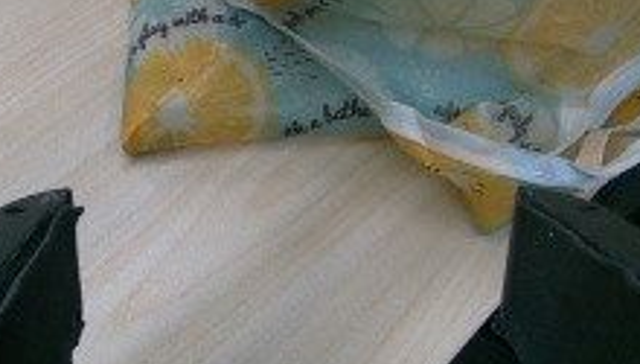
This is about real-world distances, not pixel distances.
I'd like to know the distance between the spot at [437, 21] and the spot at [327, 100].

Approx. 37 millimeters.

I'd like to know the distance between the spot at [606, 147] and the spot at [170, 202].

Approx. 126 millimeters.

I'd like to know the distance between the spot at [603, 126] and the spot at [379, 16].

Approx. 79 millimeters.

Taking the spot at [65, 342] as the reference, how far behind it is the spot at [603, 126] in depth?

Approx. 110 millimeters.

